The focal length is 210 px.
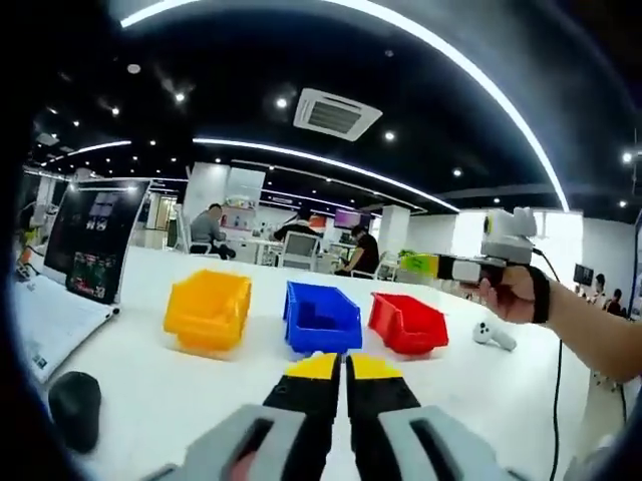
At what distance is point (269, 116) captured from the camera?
2.506 metres

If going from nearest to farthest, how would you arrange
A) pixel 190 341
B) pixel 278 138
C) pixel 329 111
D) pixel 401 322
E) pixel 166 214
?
pixel 190 341
pixel 401 322
pixel 329 111
pixel 278 138
pixel 166 214

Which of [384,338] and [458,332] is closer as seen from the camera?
[384,338]

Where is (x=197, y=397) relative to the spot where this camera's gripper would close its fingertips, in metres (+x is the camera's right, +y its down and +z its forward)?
(-0.140, 0.092, 0.022)

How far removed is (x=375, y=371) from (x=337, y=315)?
319mm

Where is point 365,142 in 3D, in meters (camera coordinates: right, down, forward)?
(0.491, -1.934, 3.136)

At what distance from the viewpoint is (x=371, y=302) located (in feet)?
2.303

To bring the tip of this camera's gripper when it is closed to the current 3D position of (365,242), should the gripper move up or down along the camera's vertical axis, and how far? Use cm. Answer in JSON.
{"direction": "up", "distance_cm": 25.8}

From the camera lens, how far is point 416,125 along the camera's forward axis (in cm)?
233.3

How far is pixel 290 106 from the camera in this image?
89.11 inches

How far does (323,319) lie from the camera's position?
1.383 feet

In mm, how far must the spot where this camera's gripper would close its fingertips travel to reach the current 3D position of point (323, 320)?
306

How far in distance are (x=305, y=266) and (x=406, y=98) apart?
2506 mm

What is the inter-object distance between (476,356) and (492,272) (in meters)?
0.266

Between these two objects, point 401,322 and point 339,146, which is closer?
point 401,322

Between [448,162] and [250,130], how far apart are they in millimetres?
3490

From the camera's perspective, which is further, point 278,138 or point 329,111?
point 278,138

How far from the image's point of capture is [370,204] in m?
5.744

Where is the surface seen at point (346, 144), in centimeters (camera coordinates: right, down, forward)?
(18.0, -197.8, 330.0)

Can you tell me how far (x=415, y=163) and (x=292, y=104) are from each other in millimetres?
2442

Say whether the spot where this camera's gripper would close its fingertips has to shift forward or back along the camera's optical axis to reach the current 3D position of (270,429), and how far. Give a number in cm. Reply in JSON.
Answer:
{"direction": "back", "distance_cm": 7.9}

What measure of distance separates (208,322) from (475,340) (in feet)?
1.861

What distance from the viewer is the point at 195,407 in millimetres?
132

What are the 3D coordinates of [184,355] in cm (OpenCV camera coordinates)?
(-20.1, 12.8, 20.5)

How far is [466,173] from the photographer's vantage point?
10.592 ft

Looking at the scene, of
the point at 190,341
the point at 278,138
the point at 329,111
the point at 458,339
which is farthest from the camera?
the point at 278,138

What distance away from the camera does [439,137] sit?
8.014 feet
